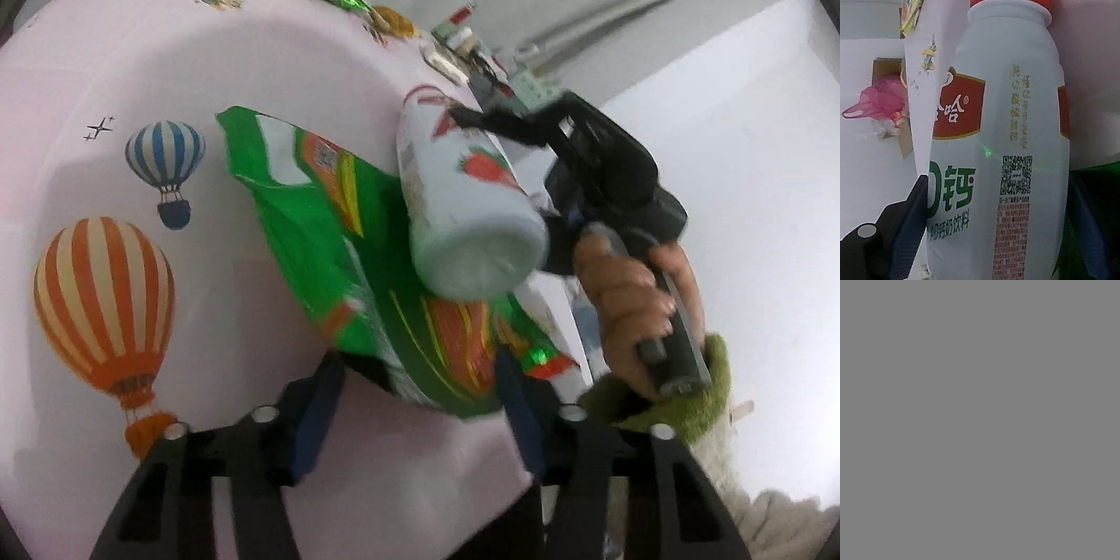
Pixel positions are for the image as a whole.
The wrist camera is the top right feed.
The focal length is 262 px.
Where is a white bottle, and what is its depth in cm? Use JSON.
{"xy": [995, 174], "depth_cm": 9.0}
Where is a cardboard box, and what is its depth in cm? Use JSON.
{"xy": [885, 72], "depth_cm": 127.1}
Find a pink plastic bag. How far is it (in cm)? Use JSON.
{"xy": [876, 102], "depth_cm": 124.3}
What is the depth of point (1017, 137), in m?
0.10
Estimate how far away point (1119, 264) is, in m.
0.07
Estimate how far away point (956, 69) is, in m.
0.11
